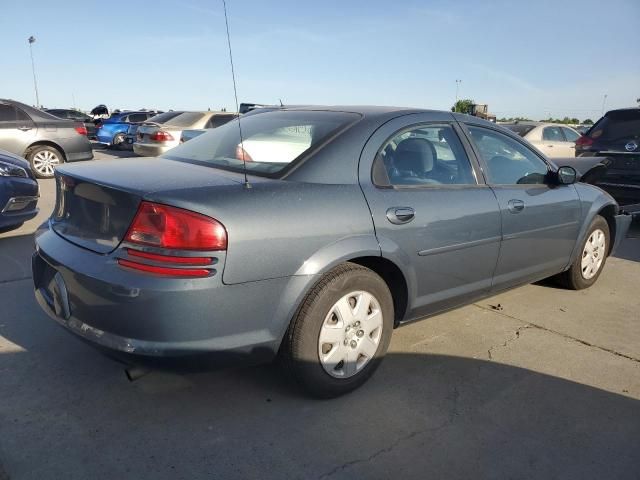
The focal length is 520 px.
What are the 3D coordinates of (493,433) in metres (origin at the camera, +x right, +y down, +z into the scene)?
(0.84, 0.94, 2.52)

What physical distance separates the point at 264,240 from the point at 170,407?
1.02 meters

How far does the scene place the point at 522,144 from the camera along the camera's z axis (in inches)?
155

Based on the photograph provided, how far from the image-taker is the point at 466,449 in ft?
7.84

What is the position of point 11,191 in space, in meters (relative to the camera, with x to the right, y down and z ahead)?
(-3.03, -0.48, 5.12)

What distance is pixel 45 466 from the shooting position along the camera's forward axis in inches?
84.6

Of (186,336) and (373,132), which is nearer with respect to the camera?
(186,336)

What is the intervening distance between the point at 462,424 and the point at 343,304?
831 millimetres

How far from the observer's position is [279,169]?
2691mm

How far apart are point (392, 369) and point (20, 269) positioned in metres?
3.41

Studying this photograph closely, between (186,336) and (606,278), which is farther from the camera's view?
(606,278)

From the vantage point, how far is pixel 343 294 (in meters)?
2.62

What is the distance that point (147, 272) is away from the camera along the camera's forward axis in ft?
7.14

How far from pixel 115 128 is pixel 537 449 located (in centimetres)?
1789

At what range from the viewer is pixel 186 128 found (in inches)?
471

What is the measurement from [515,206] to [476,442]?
1712mm

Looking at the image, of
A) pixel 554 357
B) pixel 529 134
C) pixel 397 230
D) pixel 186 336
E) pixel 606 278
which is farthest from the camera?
pixel 529 134

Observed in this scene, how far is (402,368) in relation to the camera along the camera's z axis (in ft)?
10.2

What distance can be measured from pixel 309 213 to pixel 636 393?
7.06 feet

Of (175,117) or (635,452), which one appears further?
(175,117)

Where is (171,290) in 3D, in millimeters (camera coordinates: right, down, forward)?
(-609, 207, 2139)

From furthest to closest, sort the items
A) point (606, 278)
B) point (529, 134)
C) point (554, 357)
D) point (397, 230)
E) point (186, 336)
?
point (529, 134) → point (606, 278) → point (554, 357) → point (397, 230) → point (186, 336)

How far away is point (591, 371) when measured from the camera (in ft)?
10.5
